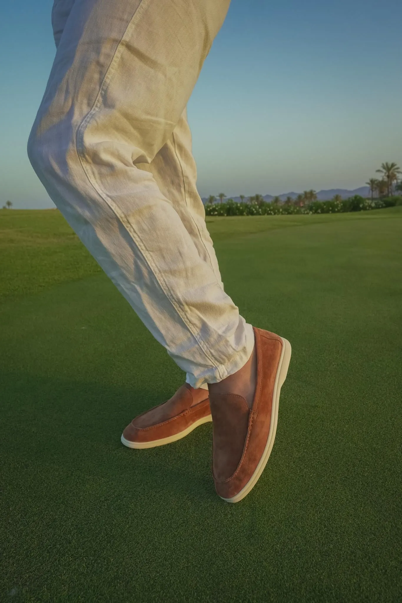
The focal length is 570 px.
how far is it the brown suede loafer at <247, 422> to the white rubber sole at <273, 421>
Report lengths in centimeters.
About 5.0 cm apart.
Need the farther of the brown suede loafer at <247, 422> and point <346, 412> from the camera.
Point <346, 412> is the farther one.
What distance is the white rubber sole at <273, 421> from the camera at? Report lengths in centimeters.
Estimated at 84.5 cm.
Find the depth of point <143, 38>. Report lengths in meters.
Roughly 0.696 m from the viewpoint.
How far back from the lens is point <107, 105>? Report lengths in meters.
Approximately 0.698 m.
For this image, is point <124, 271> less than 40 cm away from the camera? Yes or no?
No.
